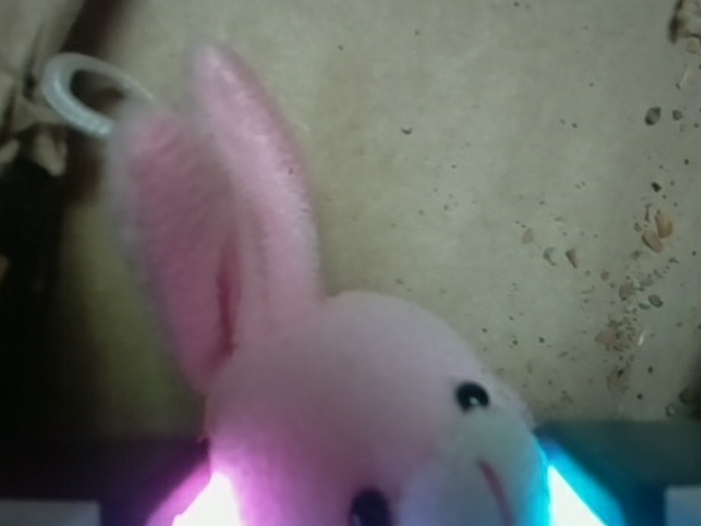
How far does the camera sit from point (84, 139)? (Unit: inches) 2.5 inches, roughly.
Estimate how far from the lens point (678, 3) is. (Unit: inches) About 2.9 inches from the camera.
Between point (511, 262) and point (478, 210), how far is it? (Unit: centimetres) The distance is about 0.9 centimetres.
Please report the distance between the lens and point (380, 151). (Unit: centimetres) I'd estimate 7.0 centimetres.
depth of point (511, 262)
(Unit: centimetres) The camera is 7.4 centimetres from point (511, 262).
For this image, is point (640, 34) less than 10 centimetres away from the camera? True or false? true
